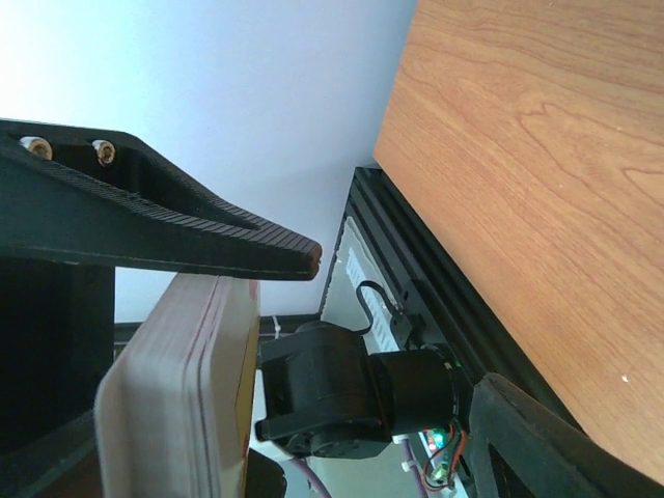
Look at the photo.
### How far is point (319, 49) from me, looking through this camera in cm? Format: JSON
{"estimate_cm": 43.2}

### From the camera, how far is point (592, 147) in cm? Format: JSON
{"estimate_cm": 21.4}

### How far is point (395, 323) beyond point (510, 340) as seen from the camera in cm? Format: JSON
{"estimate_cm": 12.3}

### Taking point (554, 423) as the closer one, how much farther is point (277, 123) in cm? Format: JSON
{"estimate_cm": 40.7}

